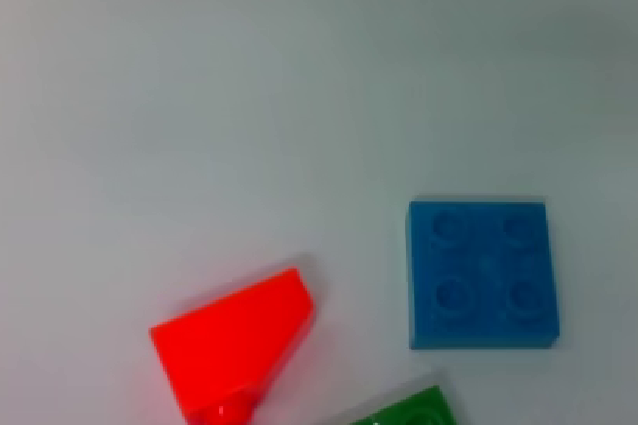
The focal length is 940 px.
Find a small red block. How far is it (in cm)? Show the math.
Position in the image: (221, 352)
Edge pixels: (173, 388), (299, 334)
Size in the image = √((299 - 173)² + (388 - 334)²) = 137 px
Real size ≈ 2.5 cm
Depth = focal length × real size / size in the image = 940 × 2.5 / 137 = 17.2 cm
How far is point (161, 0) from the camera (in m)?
0.229
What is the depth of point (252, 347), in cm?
18.3
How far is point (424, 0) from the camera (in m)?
0.239
